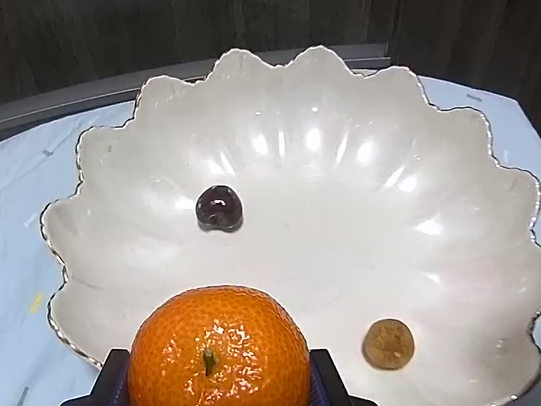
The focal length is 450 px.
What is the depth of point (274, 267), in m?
0.279
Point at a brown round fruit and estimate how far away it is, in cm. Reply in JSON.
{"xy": [388, 345], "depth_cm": 22.0}
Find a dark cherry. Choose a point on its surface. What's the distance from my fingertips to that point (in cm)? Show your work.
Where the fingertips would meet: at (216, 364), depth ≈ 13.1 cm
Dark cherry: at (218, 208), depth ≈ 28.3 cm
Ahead = object depth − fingertip depth = 28.3 − 13.1 = 15.2 cm
Right of the fingertips ≈ 0.1 cm
Down from the fingertips ≈ -5.9 cm
Distance = √(ahead² + right² + down²) = √(15.2² + 0.1² + (-5.9)²) = 16.3 cm
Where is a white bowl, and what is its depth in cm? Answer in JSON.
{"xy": [471, 158], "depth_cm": 26.3}
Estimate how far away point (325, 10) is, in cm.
47.4
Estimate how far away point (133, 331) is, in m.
0.239
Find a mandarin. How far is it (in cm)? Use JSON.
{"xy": [218, 375], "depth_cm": 9.4}
